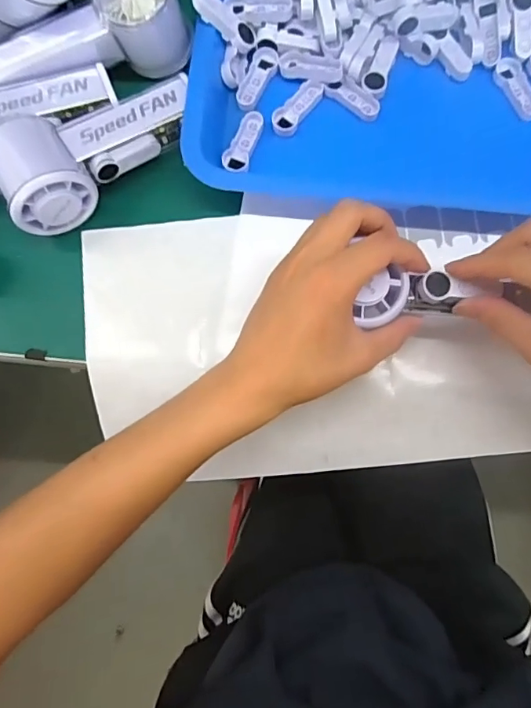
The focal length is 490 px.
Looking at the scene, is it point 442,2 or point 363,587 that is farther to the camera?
point 363,587

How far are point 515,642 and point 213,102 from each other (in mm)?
531

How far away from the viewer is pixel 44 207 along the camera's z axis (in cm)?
33.9

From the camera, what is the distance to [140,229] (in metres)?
0.37

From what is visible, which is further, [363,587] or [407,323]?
[363,587]

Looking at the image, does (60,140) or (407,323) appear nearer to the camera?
(407,323)

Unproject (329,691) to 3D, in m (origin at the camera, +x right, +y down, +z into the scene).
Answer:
(0.051, 0.263, 0.372)

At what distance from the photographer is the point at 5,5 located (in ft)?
1.17

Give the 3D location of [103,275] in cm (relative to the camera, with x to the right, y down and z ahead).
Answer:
(-11.6, -5.6, 36.6)

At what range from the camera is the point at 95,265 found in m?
0.37

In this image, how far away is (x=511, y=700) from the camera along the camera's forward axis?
0.33 m

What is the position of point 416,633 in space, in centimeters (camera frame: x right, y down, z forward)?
(12.3, 22.6, 38.2)

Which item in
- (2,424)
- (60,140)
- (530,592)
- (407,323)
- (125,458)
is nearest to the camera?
(125,458)

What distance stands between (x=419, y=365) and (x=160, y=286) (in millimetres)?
194

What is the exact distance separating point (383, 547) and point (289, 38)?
0.42 metres

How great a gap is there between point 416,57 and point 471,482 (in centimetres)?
36.2

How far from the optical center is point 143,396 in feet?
1.18

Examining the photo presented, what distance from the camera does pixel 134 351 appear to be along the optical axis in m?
0.36

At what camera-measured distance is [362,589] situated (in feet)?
1.36

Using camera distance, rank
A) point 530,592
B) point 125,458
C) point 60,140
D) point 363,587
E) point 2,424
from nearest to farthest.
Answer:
point 125,458 < point 60,140 < point 363,587 < point 530,592 < point 2,424

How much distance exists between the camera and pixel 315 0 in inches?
13.90

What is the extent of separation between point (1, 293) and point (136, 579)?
836 mm

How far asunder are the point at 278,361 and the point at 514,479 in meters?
0.98
